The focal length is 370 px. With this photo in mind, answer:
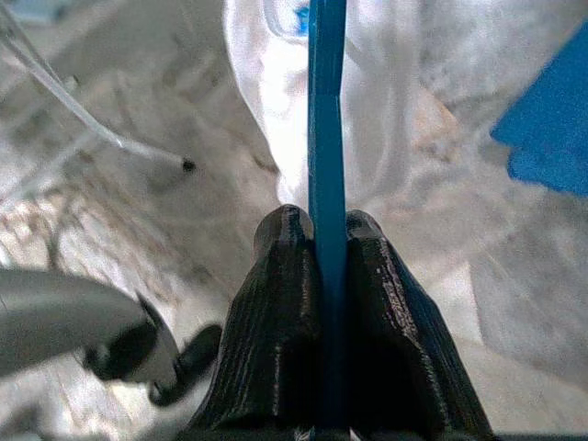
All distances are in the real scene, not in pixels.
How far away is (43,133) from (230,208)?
0.679 m

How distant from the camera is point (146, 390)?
0.759 metres

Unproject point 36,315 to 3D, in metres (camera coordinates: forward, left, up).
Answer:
(0.318, 0.221, -0.084)

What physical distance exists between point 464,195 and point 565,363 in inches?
14.86

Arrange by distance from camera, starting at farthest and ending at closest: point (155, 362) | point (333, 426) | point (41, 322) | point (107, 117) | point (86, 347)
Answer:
point (107, 117) > point (155, 362) > point (86, 347) > point (41, 322) > point (333, 426)

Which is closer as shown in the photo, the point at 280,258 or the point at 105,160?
the point at 280,258

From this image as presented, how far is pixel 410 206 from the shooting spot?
86.0 centimetres

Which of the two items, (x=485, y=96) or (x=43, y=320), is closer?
(x=43, y=320)

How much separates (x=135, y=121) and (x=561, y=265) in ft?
3.687

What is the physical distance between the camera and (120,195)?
97.6cm

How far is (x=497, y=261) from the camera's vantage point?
2.568 feet

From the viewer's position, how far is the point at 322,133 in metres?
0.089

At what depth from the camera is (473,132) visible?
0.925 m

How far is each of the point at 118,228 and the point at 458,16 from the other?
3.737 ft

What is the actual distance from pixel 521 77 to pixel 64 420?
134.9cm

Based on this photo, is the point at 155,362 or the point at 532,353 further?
the point at 532,353

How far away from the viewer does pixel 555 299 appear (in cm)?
73.8

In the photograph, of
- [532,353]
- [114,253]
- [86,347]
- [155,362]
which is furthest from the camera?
[114,253]

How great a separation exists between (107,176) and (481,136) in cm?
98.0

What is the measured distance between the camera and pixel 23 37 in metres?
0.793

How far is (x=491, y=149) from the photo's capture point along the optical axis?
898 millimetres

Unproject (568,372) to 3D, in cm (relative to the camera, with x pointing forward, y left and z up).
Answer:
(68.6, -50.3, -28.5)

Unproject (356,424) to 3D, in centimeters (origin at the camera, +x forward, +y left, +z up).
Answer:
(6.3, -1.0, -3.5)
